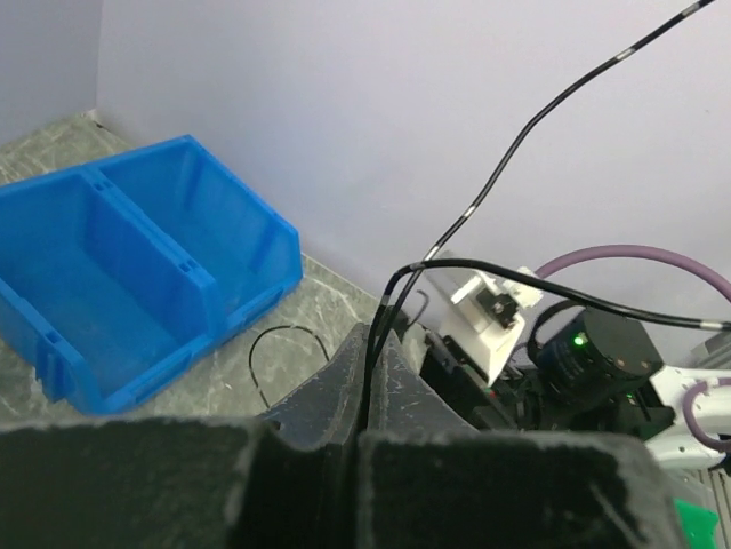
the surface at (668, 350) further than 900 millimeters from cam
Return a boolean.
false
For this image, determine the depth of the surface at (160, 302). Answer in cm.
I'd estimate 58.6 centimeters.
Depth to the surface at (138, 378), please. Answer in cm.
Estimated at 50.3 centimeters.
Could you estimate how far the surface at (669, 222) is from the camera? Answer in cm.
That's 60.8 centimeters.
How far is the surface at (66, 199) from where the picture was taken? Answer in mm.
Depth: 570 millimeters.
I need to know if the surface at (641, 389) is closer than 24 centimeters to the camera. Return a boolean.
false
